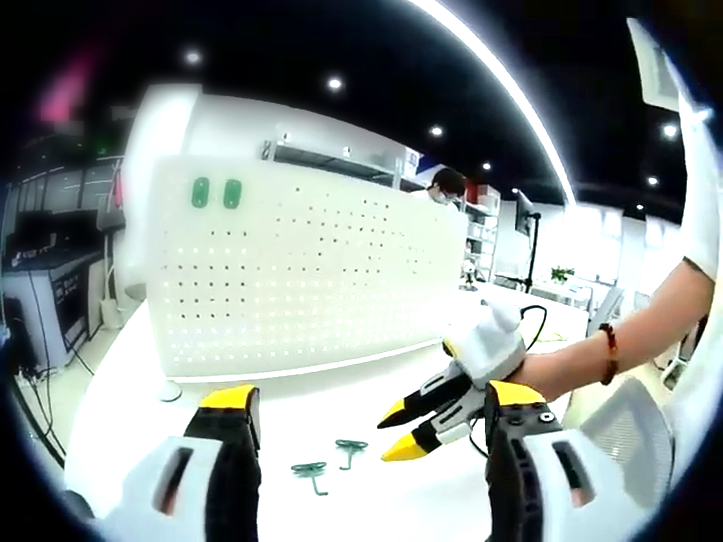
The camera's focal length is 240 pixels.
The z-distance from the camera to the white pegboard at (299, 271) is 15.2 inches.
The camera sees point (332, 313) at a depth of 17.3 inches.
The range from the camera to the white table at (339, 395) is 14.9 inches.
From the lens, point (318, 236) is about 15.4 inches away.
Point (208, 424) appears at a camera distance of 2.4 inches.
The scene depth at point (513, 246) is 187.2 inches.
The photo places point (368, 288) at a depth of 18.7 inches.
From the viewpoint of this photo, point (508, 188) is 189.1 inches away.
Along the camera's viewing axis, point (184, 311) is 11.3 inches out.
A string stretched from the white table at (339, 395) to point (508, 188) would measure 240.8 inches.
